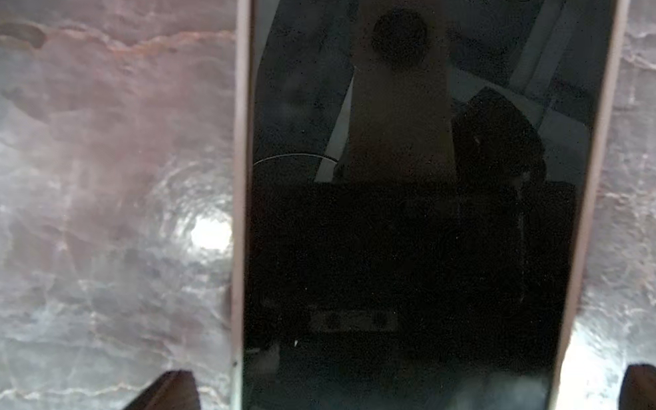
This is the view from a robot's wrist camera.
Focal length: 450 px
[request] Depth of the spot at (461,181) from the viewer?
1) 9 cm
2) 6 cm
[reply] 1) 9 cm
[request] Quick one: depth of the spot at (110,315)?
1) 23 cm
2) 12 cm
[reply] 2) 12 cm
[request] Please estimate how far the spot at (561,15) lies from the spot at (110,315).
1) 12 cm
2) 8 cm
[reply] 1) 12 cm
